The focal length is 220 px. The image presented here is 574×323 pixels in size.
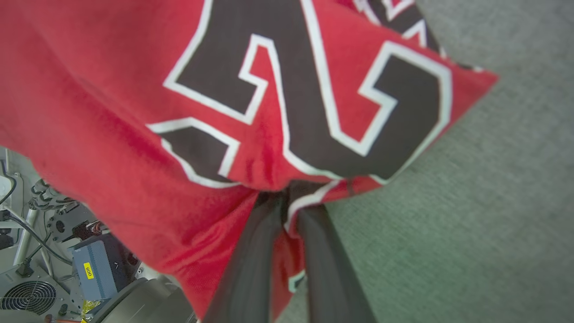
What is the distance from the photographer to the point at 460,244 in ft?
0.25

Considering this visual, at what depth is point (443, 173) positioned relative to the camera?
0.07 meters

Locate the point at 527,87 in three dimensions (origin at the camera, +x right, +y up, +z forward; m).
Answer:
(0.074, 0.022, 0.063)

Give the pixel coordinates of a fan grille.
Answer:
(27,298)

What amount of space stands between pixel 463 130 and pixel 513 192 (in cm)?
2.7

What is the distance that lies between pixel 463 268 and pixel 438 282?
0.01m

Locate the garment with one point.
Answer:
(135, 89)

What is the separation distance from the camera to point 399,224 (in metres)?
0.08

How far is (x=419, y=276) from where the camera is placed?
8.3cm

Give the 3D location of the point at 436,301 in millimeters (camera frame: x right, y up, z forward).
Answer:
(60, -56, 84)

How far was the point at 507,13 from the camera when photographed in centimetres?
6.1

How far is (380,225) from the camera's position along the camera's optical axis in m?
0.08

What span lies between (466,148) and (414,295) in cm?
6.1

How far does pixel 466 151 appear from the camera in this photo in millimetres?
70

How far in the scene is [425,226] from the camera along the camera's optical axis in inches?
3.06

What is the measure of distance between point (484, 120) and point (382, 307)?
81mm
